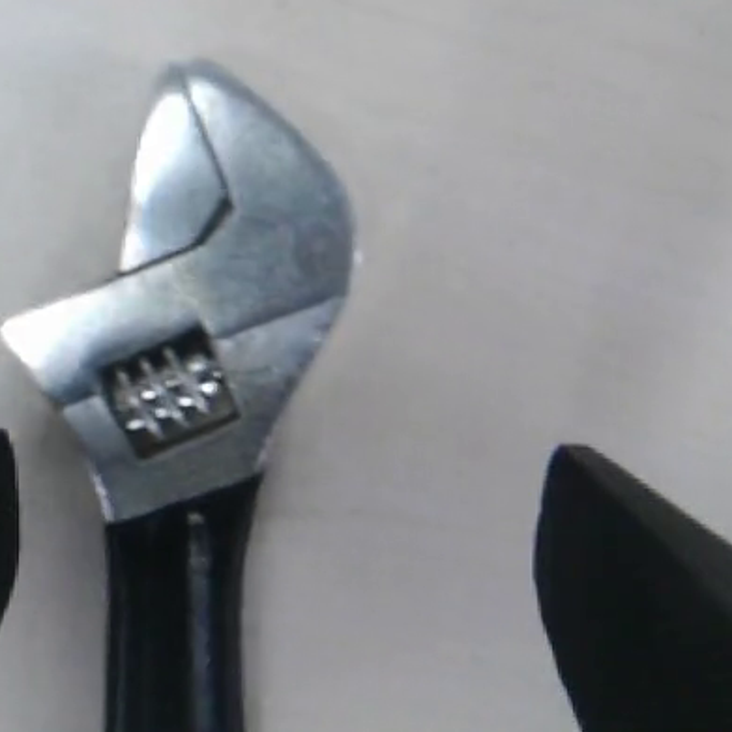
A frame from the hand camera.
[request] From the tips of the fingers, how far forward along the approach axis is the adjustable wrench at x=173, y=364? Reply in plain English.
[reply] For the fingertips to be even with the adjustable wrench at x=173, y=364, the arm must advance 0.6 inches.
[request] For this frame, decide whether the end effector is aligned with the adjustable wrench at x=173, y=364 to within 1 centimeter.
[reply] no
